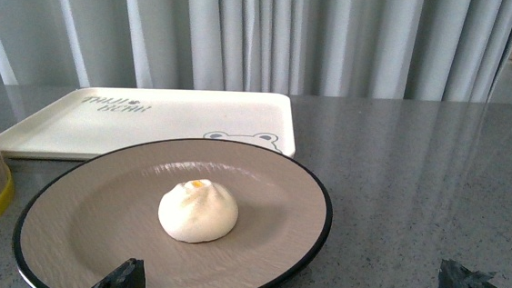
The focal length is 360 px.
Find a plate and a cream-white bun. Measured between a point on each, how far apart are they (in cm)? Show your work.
Plate: pixel (92, 221), depth ≈ 27.8 cm
Cream-white bun: pixel (198, 211), depth ≈ 25.5 cm
Offset in the image plane ≈ 8.6 cm
Depth offset = 27.8 - 25.5 = 2.3 cm
Total distance = sqrt(offset in the image plane^2 + depth offset^2) = sqrt(8.6^2 + 2.3^2) = 8.9 cm
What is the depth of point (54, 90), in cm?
71.0
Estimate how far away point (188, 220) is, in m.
0.25
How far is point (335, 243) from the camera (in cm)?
30.8
